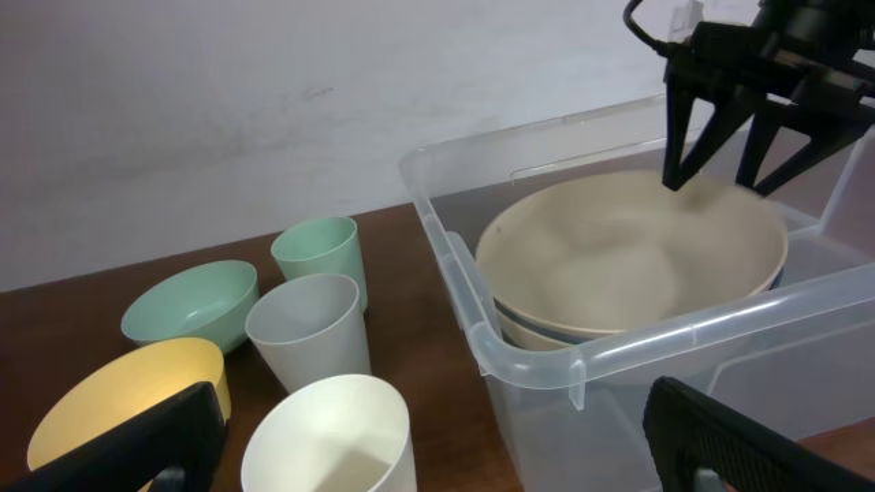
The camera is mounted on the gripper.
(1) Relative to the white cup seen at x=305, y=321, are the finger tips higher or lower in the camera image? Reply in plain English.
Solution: The finger tips are lower in the camera image.
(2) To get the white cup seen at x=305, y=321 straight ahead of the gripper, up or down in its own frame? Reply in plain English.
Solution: In the gripper frame, the vertical direction toward the white cup seen at x=305, y=321 is down.
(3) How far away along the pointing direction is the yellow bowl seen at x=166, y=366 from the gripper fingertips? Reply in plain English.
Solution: The fingertips would come level with the yellow bowl seen at x=166, y=366 after a forward move of 19 cm.
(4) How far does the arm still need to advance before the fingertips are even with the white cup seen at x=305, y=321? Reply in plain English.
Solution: The white cup seen at x=305, y=321 lies ahead of the gripper tips, along the gripper axis, by 20 cm.
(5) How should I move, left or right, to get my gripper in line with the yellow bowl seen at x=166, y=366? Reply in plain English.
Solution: Horizontally, the yellow bowl seen at x=166, y=366 is offset from the gripper to the left.
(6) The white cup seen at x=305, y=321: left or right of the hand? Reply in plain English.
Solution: With the gripper as reference, the white cup seen at x=305, y=321 sits to the left.
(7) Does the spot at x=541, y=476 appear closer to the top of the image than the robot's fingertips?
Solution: No.
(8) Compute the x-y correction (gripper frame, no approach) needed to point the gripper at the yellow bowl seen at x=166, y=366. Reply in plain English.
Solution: The alignment correction needed for the yellow bowl seen at x=166, y=366 in the gripper's own frame is 21 cm left and 16 cm down.
